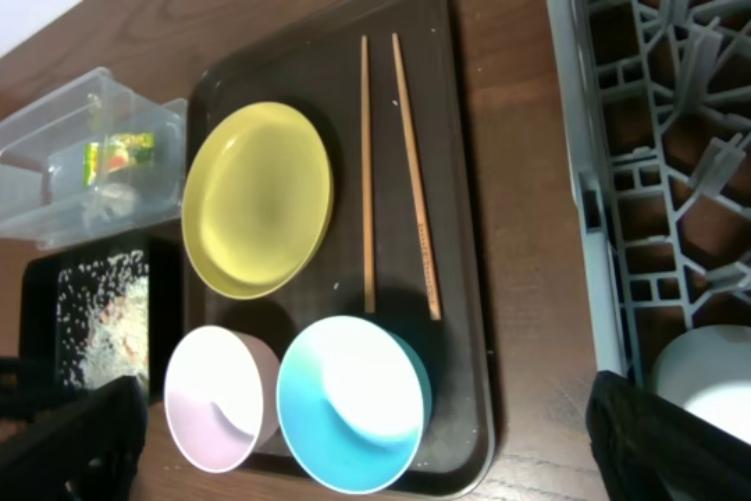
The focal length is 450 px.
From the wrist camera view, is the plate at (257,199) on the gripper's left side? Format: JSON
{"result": true}

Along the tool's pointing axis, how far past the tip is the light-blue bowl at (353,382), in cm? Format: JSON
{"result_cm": 21.1}

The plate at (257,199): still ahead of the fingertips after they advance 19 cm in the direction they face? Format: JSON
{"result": true}

